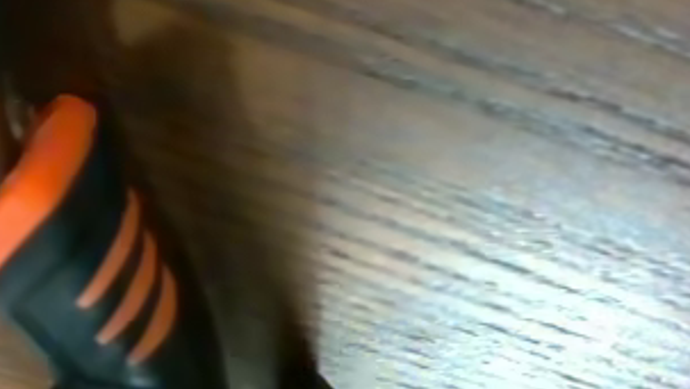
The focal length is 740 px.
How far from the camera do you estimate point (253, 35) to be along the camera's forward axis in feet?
0.232

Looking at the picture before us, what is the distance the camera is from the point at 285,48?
7.2cm

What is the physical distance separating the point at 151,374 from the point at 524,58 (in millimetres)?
48

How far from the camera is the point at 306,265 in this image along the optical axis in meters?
0.087

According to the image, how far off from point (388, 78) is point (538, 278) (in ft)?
0.106

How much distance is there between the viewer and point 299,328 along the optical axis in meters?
0.092

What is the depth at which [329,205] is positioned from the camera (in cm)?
8.3

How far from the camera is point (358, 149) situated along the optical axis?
0.079 metres

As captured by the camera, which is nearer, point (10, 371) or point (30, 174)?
point (30, 174)

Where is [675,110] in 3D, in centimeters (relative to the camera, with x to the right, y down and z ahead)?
(3.2, -0.9, 8.2)

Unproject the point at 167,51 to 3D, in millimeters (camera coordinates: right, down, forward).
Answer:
(-17, -14, 70)

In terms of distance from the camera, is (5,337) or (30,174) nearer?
(30,174)

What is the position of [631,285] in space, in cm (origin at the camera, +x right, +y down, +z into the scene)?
(3.2, 1.0, 9.4)

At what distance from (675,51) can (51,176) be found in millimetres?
60

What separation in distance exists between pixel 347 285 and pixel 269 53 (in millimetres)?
31

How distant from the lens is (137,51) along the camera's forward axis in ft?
0.229

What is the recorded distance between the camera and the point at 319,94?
75 millimetres

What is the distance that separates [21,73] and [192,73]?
17 millimetres

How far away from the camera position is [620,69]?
0.078 meters

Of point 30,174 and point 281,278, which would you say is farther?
point 281,278

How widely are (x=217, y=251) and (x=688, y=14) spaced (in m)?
0.053
